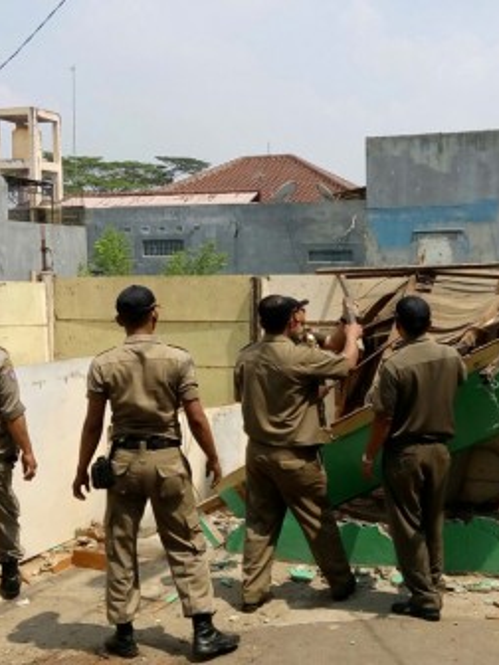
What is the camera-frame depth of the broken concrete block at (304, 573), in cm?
554.7
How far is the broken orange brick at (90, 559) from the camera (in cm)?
597.3
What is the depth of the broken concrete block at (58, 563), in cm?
599.0
